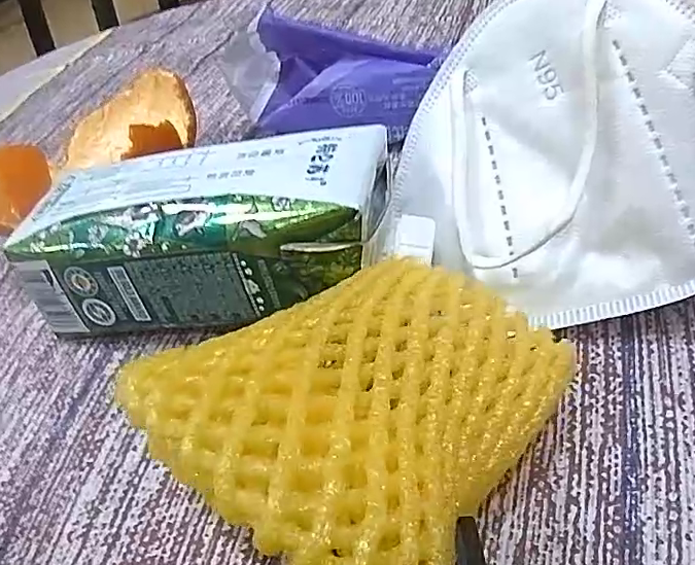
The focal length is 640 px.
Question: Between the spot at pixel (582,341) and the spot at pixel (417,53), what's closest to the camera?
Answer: spot at pixel (582,341)

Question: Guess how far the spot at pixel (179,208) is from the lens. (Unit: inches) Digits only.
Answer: 6.7

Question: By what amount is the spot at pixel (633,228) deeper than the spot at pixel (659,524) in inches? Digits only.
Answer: 1.2

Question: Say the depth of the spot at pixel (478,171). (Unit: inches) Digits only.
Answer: 7.3

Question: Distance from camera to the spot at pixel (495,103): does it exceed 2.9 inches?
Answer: Yes

